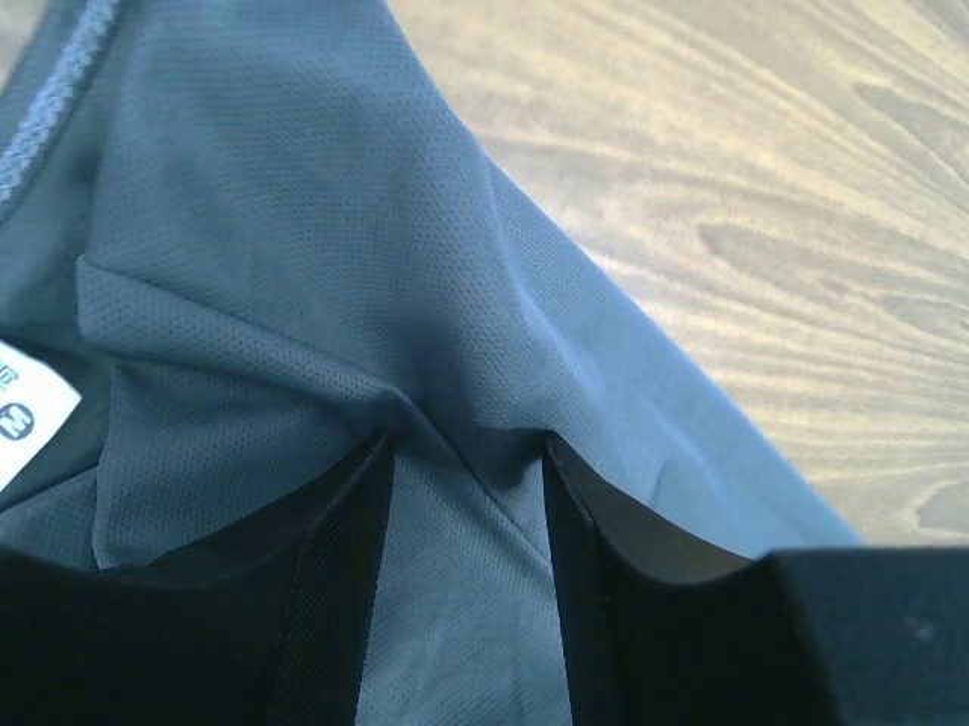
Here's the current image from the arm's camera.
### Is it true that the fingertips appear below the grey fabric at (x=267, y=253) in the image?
Yes

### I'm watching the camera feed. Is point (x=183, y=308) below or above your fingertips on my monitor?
Above

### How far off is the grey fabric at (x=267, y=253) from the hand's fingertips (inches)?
Around 2.5 inches

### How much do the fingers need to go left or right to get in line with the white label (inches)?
3.1 inches left

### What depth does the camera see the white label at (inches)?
Around 4.4 inches

